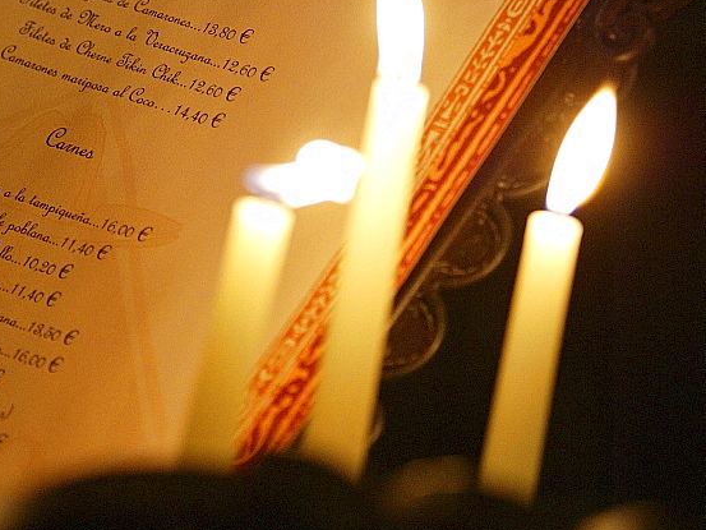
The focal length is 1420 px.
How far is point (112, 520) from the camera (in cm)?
31.5
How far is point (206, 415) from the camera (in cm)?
34.8
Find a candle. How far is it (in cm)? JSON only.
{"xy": [372, 234], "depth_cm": 35.9}
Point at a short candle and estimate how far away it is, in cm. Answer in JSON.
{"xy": [543, 307], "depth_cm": 36.0}
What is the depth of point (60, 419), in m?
0.538
